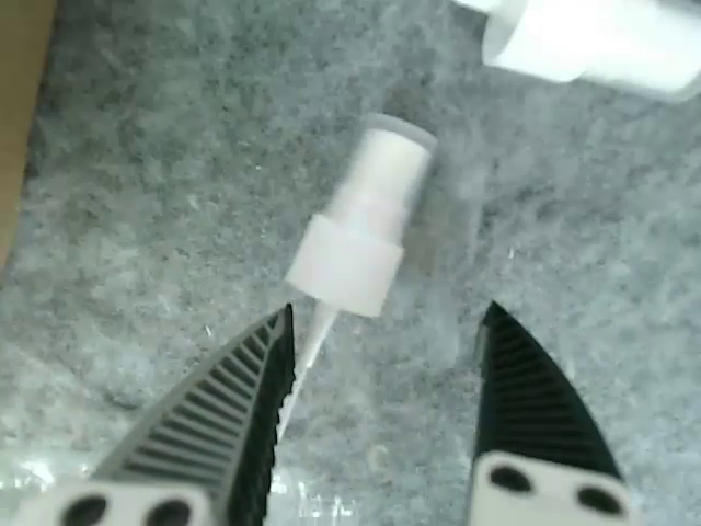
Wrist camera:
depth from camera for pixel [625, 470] About 6.6 inches
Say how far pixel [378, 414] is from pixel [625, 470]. About 3.5 inches
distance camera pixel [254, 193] About 4.7 inches
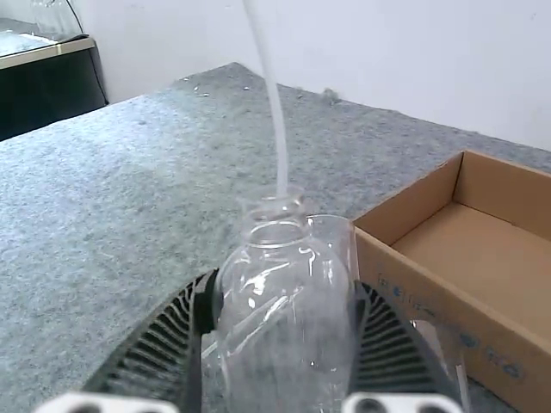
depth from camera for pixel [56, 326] About 12.0 inches
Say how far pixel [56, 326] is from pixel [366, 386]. About 11.8 inches
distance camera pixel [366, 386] About 3.3 inches
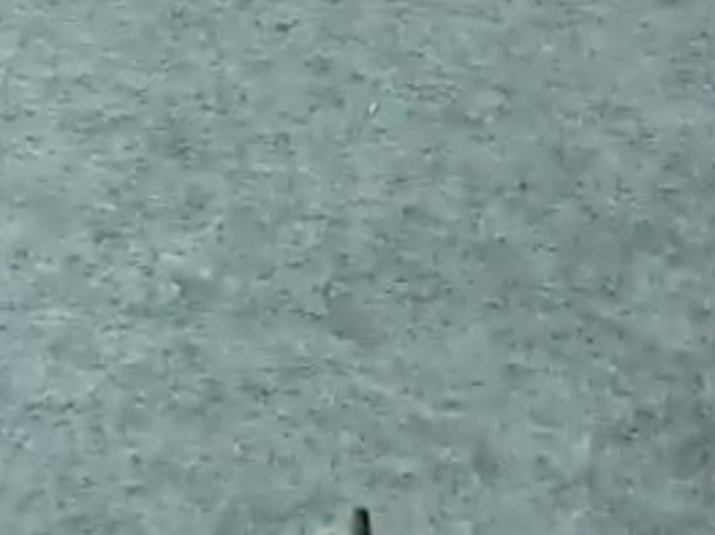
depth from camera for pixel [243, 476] About 11.8 inches
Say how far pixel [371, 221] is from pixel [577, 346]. About 3.0 inches
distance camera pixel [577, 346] About 13.3 inches
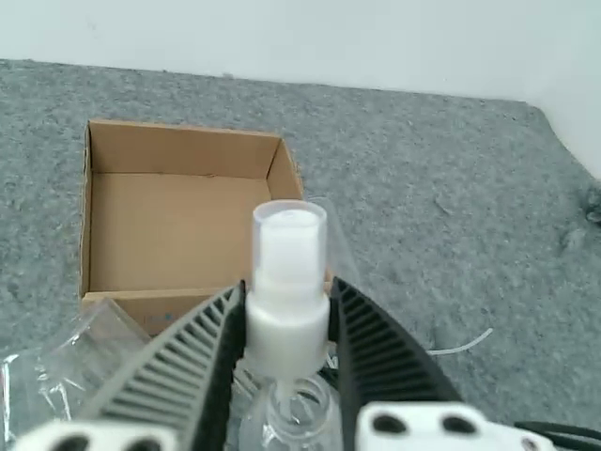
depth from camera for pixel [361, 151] About 21.0 inches
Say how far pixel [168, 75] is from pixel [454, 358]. About 17.8 inches
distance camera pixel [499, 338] About 16.3 inches
